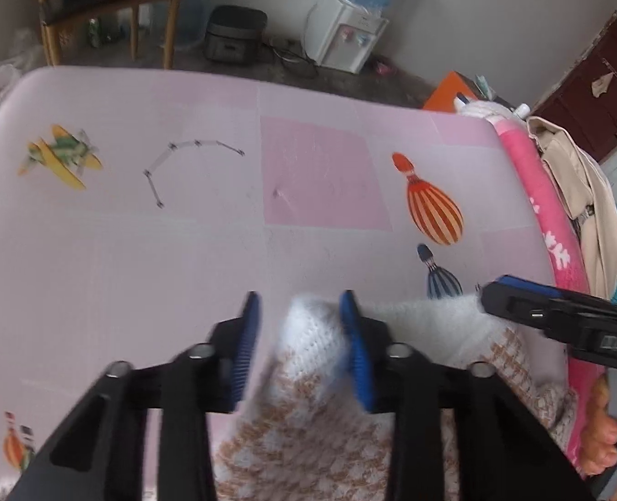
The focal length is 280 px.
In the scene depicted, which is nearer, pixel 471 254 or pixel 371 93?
pixel 471 254

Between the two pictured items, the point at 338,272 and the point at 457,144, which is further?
the point at 457,144

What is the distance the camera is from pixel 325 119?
223 mm

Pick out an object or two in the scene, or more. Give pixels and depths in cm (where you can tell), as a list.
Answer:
- pink bedsheet [116, 260]: 12.4 cm
- water dispenser [349, 30]

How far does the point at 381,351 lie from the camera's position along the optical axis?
81mm

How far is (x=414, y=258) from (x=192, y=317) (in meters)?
0.153

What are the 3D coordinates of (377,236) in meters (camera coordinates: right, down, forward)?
(0.048, -0.010, 0.192)

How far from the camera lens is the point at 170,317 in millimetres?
126

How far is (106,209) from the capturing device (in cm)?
13.0

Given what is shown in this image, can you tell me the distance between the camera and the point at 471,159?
0.839 ft

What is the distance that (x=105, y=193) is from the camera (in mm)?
132

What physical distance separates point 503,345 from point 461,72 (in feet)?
6.821

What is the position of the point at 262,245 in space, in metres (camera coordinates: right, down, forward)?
(-0.026, -0.003, 0.159)

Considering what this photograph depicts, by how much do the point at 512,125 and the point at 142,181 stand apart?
1.571ft

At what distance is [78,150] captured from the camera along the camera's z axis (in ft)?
0.428

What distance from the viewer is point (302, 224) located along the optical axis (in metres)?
0.175

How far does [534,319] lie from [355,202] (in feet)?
0.465

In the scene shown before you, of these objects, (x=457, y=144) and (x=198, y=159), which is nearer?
(x=198, y=159)
